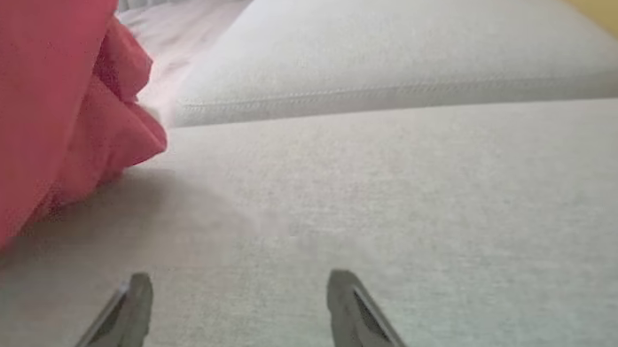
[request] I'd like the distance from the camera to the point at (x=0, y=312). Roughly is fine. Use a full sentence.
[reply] The point at (x=0, y=312) appears at a camera distance of 18 centimetres.
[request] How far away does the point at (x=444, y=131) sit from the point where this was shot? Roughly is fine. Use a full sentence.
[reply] The distance from the camera to the point at (x=444, y=131) is 32 centimetres.
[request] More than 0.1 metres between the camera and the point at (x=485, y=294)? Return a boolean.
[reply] true
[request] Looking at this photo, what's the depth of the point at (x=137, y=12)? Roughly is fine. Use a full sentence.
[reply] The point at (x=137, y=12) has a depth from the camera of 346 centimetres.
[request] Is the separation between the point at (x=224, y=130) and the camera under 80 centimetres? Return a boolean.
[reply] true
